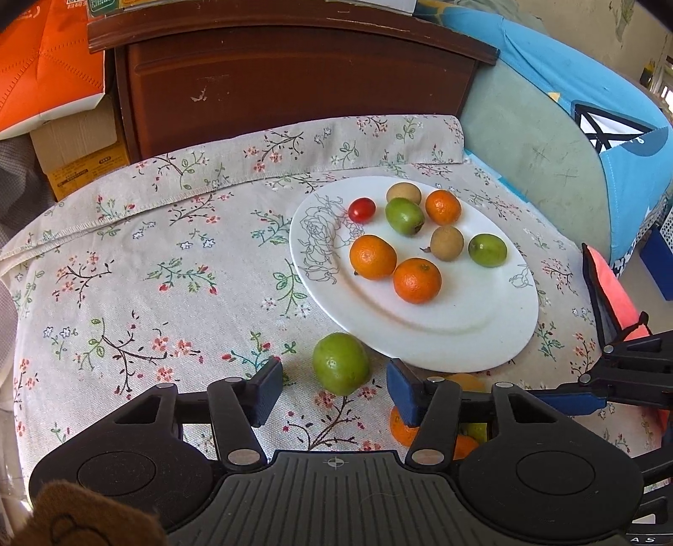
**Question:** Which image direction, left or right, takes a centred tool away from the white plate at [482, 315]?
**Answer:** Left

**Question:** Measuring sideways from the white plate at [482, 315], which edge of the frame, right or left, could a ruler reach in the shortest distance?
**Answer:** Right

